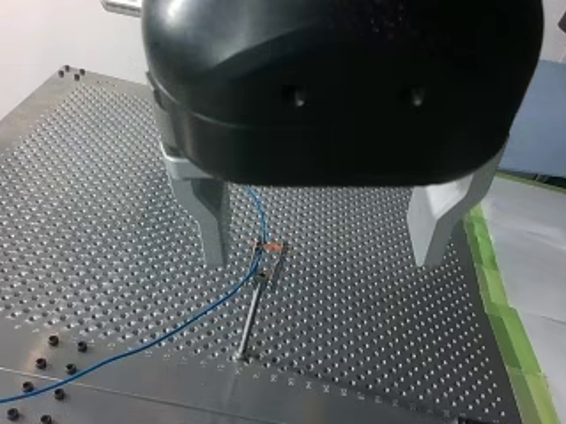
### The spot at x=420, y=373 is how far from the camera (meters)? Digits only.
0.641

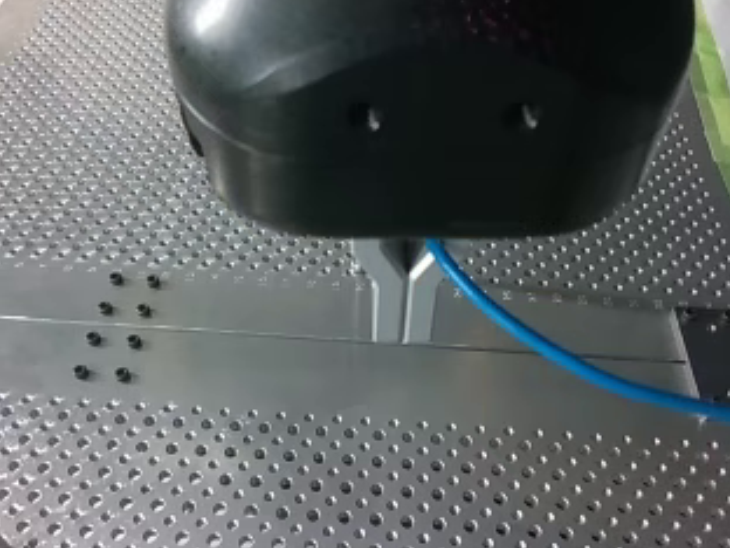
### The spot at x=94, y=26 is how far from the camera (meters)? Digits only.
0.826

